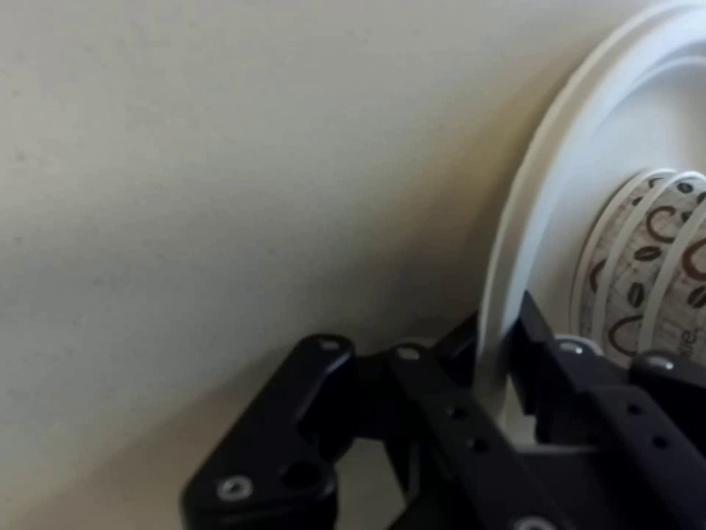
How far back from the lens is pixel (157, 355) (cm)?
11.6 cm
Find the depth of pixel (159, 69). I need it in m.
0.099 m
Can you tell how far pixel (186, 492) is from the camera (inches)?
3.3 in
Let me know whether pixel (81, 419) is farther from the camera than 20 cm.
nope
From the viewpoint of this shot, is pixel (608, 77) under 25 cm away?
yep
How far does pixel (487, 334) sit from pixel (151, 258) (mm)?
82 mm
